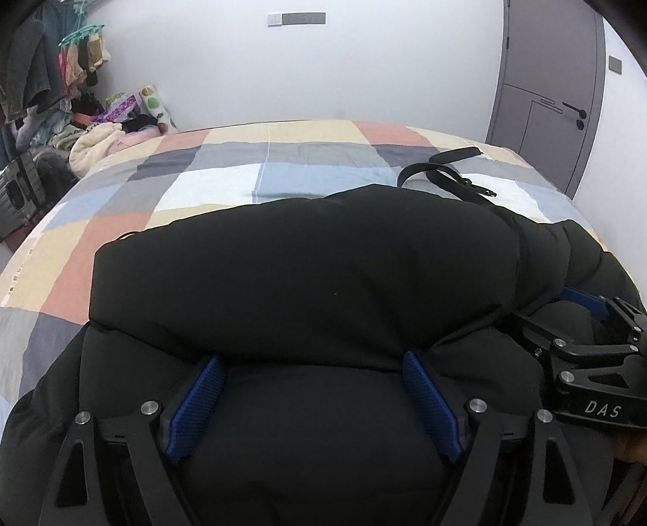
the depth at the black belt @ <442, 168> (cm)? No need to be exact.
46 centimetres
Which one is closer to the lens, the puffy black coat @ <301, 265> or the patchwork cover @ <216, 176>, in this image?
the puffy black coat
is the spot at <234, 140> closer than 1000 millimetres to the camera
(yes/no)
yes
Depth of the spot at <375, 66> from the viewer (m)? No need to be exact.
1.25 metres
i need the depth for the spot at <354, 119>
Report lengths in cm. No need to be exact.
151 centimetres
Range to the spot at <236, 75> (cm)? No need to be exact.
126 centimetres
